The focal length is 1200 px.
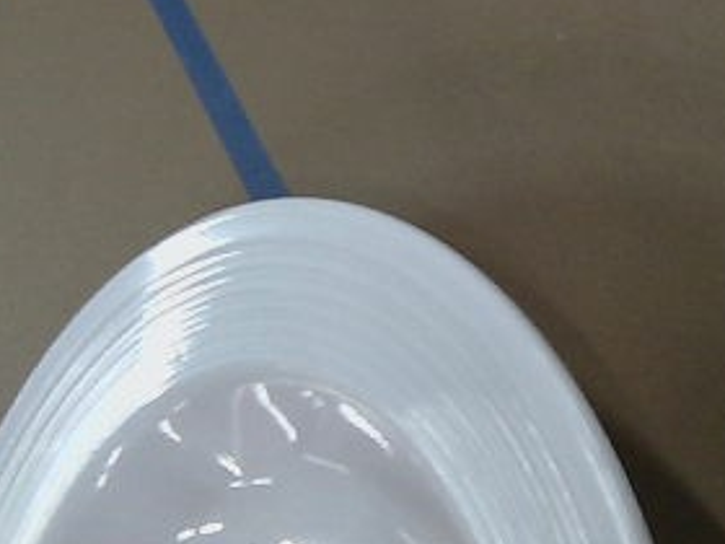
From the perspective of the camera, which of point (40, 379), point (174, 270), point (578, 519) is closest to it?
point (578, 519)

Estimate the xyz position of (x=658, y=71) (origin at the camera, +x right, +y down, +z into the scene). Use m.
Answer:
(0.049, -0.033, 0.193)

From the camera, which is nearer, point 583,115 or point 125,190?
point 583,115

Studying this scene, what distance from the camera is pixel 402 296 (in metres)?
0.179

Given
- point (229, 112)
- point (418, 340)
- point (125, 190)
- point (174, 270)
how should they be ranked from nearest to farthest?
point (418, 340) → point (174, 270) → point (229, 112) → point (125, 190)

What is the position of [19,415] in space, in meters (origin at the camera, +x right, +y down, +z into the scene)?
(-0.070, 0.029, 0.259)

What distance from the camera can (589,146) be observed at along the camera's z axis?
0.203m

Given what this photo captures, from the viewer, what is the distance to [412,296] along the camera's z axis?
17.8cm

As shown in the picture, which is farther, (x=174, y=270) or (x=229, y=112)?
(x=229, y=112)

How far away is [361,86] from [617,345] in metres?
0.085

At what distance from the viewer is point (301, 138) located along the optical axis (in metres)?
0.262

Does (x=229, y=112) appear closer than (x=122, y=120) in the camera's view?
Yes

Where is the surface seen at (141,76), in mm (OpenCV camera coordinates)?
(-56, -50, 313)

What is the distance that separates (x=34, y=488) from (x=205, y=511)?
0.041m

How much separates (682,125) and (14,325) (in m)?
0.223

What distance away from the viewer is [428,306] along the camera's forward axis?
0.573ft

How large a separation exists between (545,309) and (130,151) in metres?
0.144

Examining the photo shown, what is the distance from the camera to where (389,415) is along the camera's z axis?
0.180 metres

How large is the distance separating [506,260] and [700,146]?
0.146 feet

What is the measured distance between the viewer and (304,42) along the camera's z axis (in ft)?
0.869

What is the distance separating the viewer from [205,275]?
0.715 feet

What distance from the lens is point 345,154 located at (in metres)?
0.251
